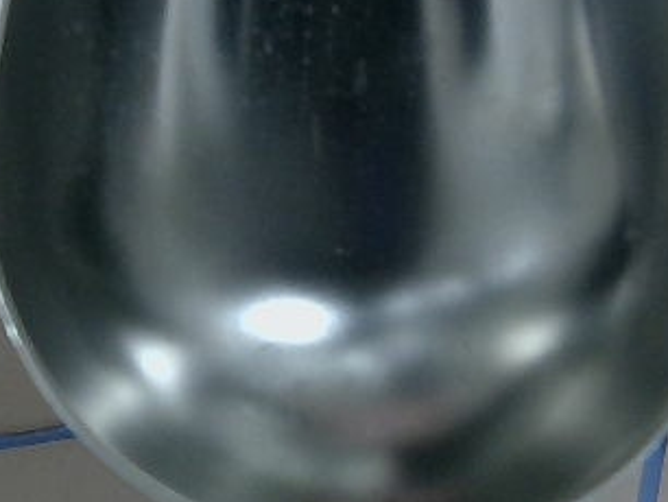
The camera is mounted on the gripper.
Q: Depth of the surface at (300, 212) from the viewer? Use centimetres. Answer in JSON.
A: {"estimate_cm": 14.3}
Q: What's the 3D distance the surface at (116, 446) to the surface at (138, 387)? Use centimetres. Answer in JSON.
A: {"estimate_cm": 0.9}
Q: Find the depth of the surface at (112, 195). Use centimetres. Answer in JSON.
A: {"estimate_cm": 14.4}
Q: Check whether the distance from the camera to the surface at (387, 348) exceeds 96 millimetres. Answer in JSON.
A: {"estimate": true}
